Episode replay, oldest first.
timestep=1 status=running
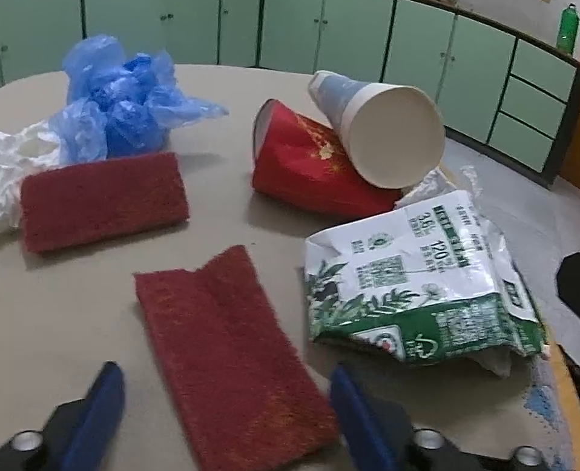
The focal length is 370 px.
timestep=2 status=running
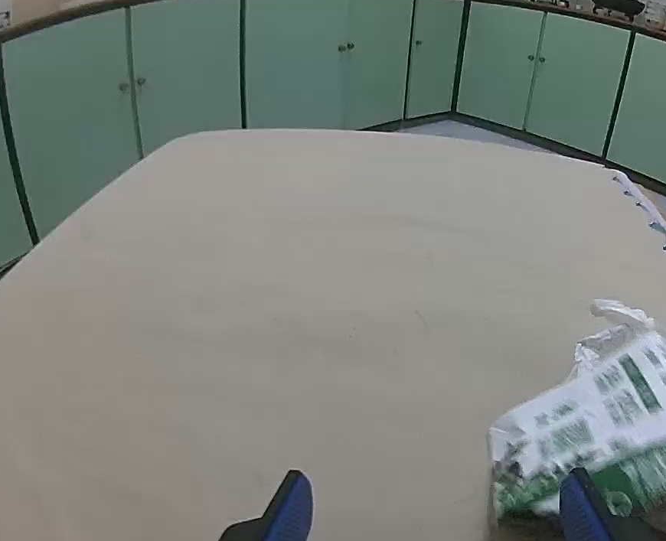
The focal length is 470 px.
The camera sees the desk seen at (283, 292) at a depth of 259 millimetres.
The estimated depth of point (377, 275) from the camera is 270 millimetres.
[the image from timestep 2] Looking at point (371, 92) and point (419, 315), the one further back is point (371, 92).
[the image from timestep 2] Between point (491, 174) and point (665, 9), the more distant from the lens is point (665, 9).
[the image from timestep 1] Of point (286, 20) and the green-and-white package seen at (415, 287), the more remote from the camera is point (286, 20).
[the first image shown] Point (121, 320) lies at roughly 130 millimetres from the camera.
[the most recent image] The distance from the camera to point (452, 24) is 2221 millimetres.
